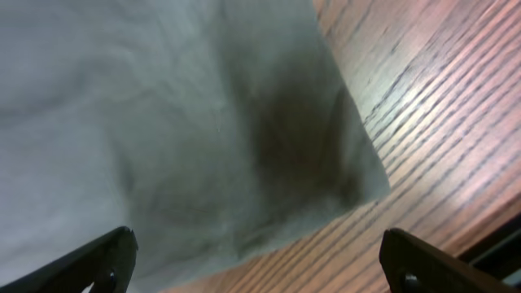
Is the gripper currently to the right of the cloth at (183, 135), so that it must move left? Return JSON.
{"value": true}
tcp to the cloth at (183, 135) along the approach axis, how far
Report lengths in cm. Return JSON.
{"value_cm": 3.4}
